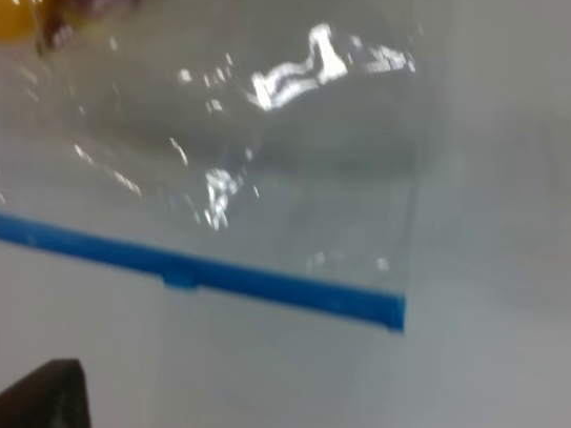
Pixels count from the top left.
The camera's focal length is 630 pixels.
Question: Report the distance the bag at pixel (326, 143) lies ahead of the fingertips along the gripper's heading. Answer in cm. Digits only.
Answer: 13.0

